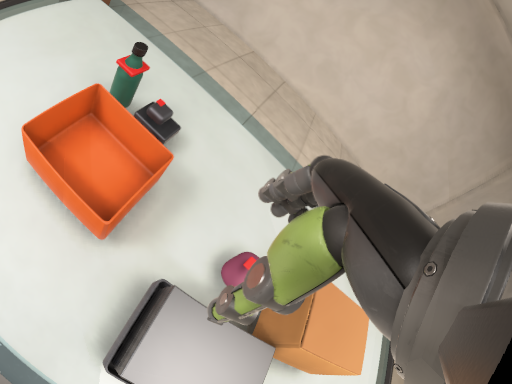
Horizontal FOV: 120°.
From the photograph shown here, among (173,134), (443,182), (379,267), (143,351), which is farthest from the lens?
(443,182)

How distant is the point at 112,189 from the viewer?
0.398 meters

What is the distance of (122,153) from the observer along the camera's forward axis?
44.0 centimetres

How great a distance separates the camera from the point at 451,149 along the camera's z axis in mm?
2705

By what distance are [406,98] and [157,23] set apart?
3042mm

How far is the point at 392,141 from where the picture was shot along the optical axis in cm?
303.9

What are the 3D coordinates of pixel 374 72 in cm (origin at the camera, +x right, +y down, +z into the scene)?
(148.2, -149.4, 256.9)

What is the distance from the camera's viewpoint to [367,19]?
2181 millimetres

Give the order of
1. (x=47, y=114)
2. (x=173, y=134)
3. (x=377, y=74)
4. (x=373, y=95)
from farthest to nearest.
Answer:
(x=373, y=95) → (x=377, y=74) → (x=173, y=134) → (x=47, y=114)

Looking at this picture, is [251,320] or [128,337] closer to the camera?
[251,320]

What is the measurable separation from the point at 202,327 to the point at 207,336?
0.052ft

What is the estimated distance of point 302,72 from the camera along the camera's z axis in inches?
114.94

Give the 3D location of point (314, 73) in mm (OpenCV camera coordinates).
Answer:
(760, -1540, 2873)

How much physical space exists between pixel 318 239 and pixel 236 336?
329 mm

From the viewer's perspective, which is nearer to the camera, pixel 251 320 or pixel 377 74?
pixel 251 320

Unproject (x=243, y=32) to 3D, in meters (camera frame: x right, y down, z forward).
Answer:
(-0.167, -2.132, 2.800)

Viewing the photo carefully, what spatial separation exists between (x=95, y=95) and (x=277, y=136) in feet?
6.541

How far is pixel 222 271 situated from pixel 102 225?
9.95 inches

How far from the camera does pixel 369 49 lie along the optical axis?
7.911 ft

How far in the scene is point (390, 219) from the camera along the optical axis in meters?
0.068

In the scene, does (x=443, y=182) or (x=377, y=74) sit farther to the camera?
(x=443, y=182)

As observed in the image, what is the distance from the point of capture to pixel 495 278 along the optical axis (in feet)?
0.099

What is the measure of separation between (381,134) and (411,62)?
1102mm
